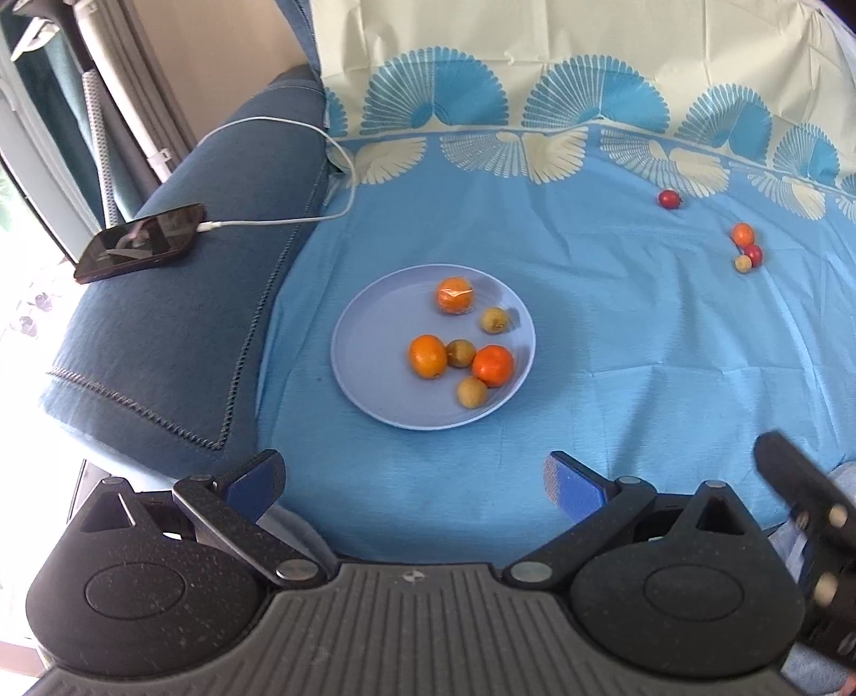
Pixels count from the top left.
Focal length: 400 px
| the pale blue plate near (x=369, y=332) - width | 20 cm |
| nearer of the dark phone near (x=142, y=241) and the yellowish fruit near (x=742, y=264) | the dark phone |
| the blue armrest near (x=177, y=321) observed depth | 30 cm |
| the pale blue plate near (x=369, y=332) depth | 41 cm |
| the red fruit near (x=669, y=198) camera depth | 46 cm |
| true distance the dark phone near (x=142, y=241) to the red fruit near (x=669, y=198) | 67 cm |
